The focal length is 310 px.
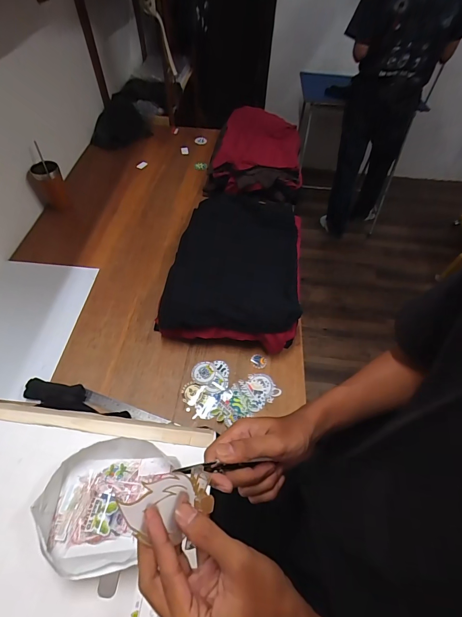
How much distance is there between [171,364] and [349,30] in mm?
1768

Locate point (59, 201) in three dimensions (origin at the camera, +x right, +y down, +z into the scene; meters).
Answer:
(-0.576, -0.357, 1.045)

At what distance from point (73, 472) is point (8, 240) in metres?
0.86

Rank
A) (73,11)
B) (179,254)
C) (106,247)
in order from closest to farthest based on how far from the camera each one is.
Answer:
1. (179,254)
2. (106,247)
3. (73,11)

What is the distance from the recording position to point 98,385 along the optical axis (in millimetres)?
746

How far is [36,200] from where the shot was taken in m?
1.05

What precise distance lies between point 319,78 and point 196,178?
4.716 ft

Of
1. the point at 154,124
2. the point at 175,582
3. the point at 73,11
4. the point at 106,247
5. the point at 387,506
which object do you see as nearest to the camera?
the point at 175,582

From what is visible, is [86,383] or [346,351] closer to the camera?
[86,383]

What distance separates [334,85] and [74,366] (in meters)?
2.37

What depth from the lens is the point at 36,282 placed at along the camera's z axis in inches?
37.06

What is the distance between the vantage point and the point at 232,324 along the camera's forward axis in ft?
2.54

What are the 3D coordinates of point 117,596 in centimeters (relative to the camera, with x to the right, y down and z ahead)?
(-15.0, 37.8, 41.1)

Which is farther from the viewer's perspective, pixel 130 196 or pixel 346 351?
pixel 346 351

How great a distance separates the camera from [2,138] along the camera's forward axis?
97.6 centimetres

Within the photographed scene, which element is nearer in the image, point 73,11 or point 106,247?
point 106,247

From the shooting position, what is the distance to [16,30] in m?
1.02

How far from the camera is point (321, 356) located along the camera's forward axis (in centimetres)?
171.0

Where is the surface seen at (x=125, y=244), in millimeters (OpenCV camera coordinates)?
(-351, -213, 1035)

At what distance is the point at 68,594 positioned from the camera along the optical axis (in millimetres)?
407

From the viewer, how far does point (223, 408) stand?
72.2 centimetres

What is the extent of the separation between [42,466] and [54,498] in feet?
0.20

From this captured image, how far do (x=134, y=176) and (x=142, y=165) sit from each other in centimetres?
6.2
